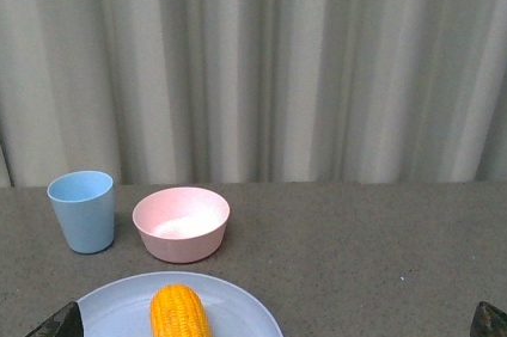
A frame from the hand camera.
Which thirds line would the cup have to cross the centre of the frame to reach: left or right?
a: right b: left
a

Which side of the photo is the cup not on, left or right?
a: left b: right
b

